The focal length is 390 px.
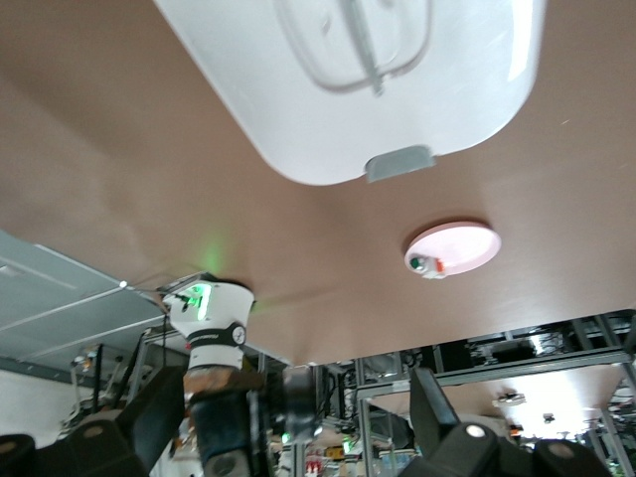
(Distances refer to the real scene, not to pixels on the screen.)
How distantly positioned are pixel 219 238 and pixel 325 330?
537mm

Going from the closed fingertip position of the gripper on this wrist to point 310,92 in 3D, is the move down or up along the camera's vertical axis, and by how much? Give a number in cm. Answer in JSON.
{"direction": "up", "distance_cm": 17.9}

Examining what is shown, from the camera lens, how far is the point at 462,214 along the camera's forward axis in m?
0.689

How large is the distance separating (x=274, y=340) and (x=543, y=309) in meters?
0.790

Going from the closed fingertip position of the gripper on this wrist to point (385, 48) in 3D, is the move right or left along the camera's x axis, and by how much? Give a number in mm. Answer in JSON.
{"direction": "right", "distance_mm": 56}

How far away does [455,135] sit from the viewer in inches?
13.36

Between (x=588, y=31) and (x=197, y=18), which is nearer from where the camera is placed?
(x=197, y=18)

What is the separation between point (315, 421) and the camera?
32.6cm

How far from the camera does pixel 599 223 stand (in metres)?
0.725

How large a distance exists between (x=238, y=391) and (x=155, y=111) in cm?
36.4

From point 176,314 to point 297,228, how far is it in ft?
1.303

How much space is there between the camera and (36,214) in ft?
2.114

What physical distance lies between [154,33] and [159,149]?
16.7 centimetres

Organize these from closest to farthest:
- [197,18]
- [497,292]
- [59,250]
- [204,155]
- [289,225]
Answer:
[197,18] → [204,155] → [289,225] → [59,250] → [497,292]

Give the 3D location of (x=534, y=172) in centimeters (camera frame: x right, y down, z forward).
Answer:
(33.4, -11.0, 60.1)

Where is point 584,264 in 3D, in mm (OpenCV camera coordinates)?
(598, 50, 866)

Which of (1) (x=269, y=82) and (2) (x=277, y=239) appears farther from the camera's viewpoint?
(2) (x=277, y=239)

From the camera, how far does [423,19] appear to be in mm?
255

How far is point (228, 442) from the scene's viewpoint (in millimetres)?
300

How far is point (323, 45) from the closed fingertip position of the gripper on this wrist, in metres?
0.227

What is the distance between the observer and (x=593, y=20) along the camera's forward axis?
0.406 m

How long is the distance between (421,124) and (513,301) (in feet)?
2.811

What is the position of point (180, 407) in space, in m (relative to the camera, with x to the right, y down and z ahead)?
(-0.056, 0.065, 0.151)

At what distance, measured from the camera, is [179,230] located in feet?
2.291

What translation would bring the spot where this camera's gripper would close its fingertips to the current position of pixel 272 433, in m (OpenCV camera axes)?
(-0.030, 0.097, 0.156)

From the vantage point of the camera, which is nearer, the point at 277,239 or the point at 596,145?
the point at 596,145

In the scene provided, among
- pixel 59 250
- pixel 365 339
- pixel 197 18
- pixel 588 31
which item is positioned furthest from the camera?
pixel 365 339
